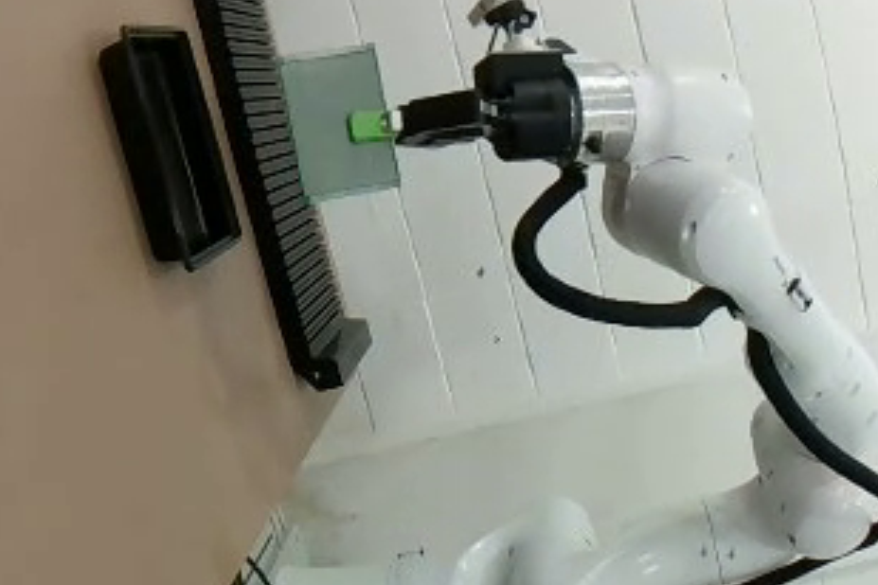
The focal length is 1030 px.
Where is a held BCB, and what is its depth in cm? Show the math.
Pixel: (322, 120)
Endpoints: (327, 51), (354, 194)
Span in pixels = sqrt((354 - 327)**2 + (194 - 51)**2) = 146 px
Physical span ~ 11.9 cm
Distance = focal length * physical span / span in pixels = 1030 * 11.9 / 146 = 84.0 cm
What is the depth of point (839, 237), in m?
2.168
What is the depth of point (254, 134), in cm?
96.7
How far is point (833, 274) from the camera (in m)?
2.192
